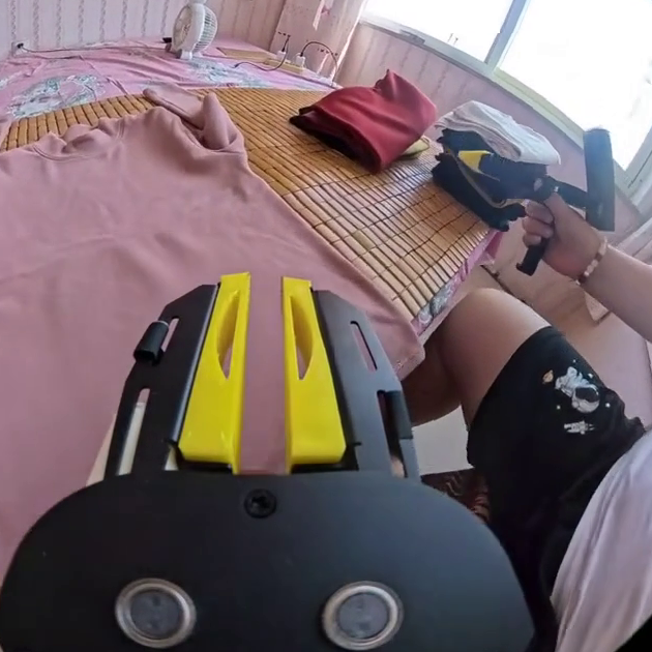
- Range to pixel (169,372)?
- 0.074 meters
- Tell me the distance from the viewpoint to pixel (249,415).
- 0.240 meters
- depth of pixel (78,462)
- 0.160 meters
- dist pixel (76,249) to pixel (205,138)?
- 0.310 meters
